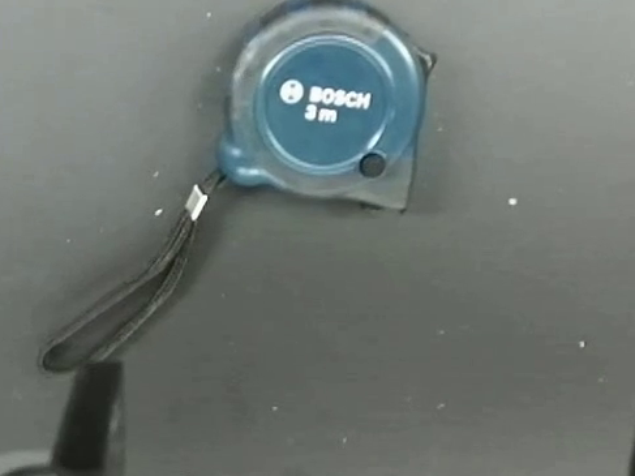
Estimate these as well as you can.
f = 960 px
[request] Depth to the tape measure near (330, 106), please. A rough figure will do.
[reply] 29 centimetres.
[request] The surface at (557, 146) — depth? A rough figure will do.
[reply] 33 centimetres.
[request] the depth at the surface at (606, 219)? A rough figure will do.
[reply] 34 centimetres.
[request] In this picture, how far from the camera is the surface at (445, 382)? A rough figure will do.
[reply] 35 centimetres.
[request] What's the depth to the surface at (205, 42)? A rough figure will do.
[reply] 31 centimetres.
